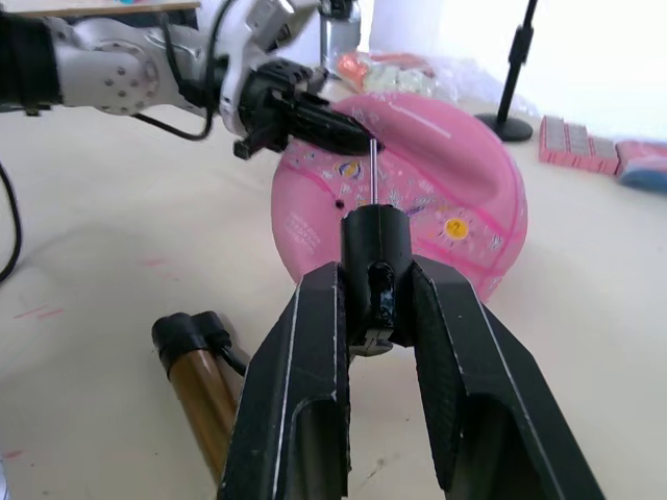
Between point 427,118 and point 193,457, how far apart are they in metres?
0.232

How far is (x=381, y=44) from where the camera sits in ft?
3.036

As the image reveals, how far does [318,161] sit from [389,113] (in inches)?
2.31

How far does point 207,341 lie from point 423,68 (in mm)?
620

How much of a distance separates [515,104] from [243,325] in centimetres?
62.8

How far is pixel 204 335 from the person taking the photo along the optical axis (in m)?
0.267

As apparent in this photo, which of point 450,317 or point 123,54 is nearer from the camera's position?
point 450,317

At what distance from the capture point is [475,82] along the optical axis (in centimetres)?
66.5

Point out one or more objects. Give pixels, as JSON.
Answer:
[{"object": "black needle fitting", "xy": [375, 260]}, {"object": "thin needle", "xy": [374, 174]}]

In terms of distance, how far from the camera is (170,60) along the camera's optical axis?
301 millimetres

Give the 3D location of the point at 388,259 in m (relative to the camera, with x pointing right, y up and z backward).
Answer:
(0.012, -0.003, -0.088)

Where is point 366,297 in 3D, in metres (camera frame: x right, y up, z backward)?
(0.007, -0.011, -0.086)

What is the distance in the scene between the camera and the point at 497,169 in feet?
0.724

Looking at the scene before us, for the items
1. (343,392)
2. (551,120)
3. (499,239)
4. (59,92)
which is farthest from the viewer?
(551,120)

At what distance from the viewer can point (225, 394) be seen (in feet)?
0.772

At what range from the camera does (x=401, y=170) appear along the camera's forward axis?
0.838ft

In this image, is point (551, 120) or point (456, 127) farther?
point (551, 120)

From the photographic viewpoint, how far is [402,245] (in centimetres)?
9.2
